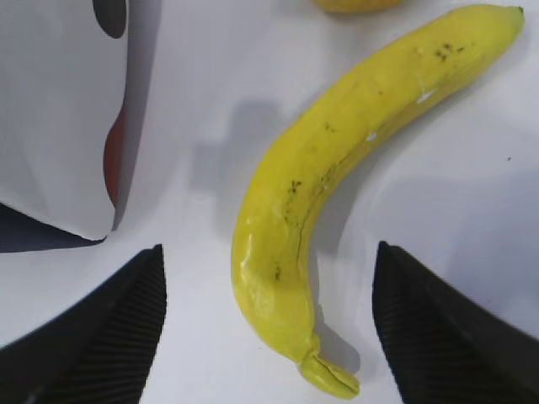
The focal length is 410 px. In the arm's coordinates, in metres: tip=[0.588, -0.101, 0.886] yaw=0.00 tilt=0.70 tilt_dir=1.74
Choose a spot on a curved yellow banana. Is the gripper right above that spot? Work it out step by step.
Curved yellow banana: pixel (337, 177)
Spot straight below the gripper: (280, 278)
Gap right in the image: about 0.025 m
Gap up in the image: about 0.043 m
Image right, in the arm's axes = (cos(yaw), sin(yaw)) = (cos(0.00), sin(0.00)) = (1.000, 0.000)
Image up, in the arm's axes = (-sin(yaw), cos(yaw)) = (0.000, 1.000)
Move = gap right * image right + gap up * image up = 0.025 * (1.000, 0.000) + 0.043 * (0.000, 1.000) = (0.025, 0.043) m
Target = tip + move = (0.588, -0.101) + (0.025, 0.043) = (0.613, -0.058) m
Length of the move = sqrt(0.025^2 + 0.043^2) = 0.050 m
Lined up (within 0.02 m)? 0.050 >= 0.02, so no
